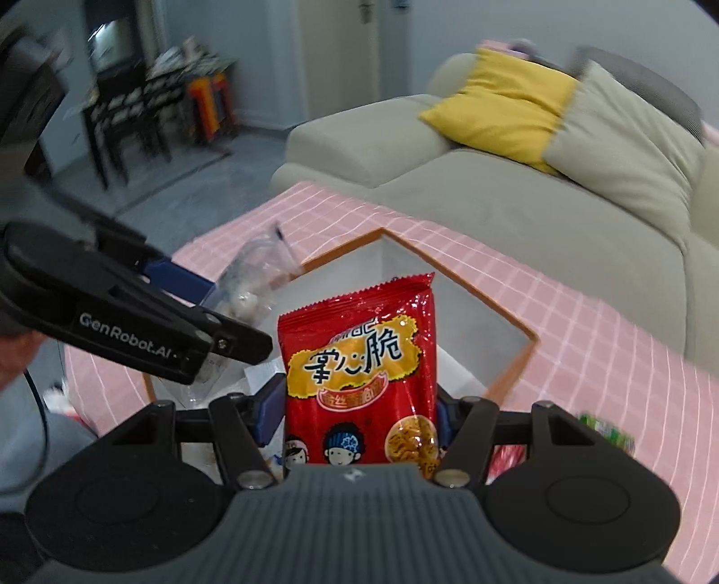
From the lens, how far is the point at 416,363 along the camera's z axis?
116mm

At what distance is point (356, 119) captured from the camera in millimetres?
806

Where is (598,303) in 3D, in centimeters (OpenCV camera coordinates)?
(37.8, 0.1, 42.6)

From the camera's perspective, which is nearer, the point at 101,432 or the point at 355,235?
the point at 101,432

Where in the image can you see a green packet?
(606,431)

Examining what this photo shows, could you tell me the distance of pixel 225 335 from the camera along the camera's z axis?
0.141 metres

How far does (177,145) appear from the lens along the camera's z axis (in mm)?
2361

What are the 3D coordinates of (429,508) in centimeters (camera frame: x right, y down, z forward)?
(1.2, 3.4, 4.7)

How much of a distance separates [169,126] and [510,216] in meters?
3.589

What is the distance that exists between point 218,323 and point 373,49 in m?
2.918

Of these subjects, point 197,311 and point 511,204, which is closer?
point 197,311

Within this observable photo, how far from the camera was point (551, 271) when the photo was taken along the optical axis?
1.578 ft

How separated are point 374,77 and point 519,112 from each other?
216.0cm

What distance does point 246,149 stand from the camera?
2013 millimetres

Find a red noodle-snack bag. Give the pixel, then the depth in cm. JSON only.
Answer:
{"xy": [359, 373], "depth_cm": 12.1}

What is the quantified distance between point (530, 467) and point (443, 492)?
0.021 metres

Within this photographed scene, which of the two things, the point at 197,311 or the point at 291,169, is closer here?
the point at 197,311

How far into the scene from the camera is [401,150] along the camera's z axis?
0.770m

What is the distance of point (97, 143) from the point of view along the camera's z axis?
1.896 m
